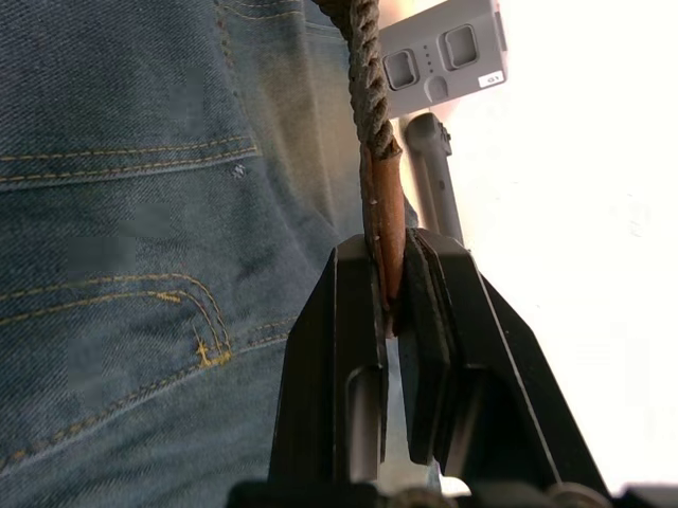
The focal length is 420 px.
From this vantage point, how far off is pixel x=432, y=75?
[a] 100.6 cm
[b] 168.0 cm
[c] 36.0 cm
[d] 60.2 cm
[c]
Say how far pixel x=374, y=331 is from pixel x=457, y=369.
1.3 cm.
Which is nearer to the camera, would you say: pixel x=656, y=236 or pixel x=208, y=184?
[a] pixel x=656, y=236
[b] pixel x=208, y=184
[b]
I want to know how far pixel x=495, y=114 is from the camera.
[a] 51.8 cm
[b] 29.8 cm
[a]
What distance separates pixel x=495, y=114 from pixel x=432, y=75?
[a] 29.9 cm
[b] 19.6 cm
[b]
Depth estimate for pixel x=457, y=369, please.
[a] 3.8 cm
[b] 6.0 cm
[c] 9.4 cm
[b]
